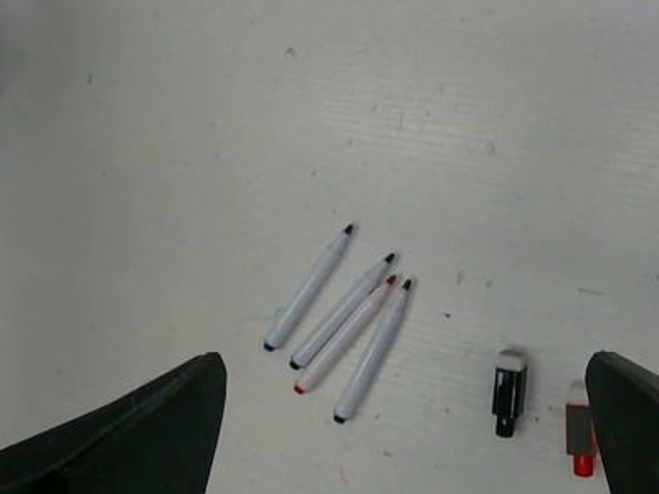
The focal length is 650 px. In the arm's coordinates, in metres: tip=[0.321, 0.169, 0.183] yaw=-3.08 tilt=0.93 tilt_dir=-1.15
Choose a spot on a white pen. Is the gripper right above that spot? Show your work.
White pen: pixel (326, 263)
Where the gripper would land: (562, 285)
Error right in the picture: about -0.126 m
Error up in the picture: about 0.008 m
Picture right, in the arm's axes = (cos(yaw), sin(yaw)) = (cos(-3.08), sin(-3.08)) = (-0.998, -0.062)
Picture up, in the arm's axes = (-sin(yaw), cos(yaw)) = (0.062, -0.998)
Move = error right * picture right + error up * picture up = -0.126 * (-0.998, -0.062) + 0.008 * (0.062, -0.998) = (0.126, 0.000) m
Target = tip + move = (0.321, 0.169) + (0.126, 0.000) = (0.447, 0.169) m
Distance to move = sqrt(0.126^2 + 0.000^2) = 0.126 m
Lined up (within 0.02 m)? 0.126 >= 0.02, so no
